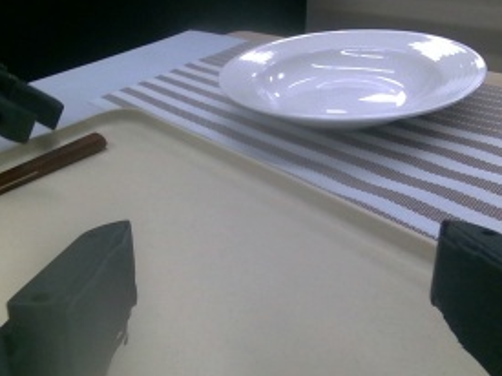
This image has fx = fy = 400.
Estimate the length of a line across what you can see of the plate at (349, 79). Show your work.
Actual size ≈ 19.9 cm
Opposite edges: (219, 78), (482, 78)
Size in pixels = 482 - 219 = 263 px
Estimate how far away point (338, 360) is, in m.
0.157
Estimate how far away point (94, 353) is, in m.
0.072
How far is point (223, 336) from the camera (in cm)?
17.1
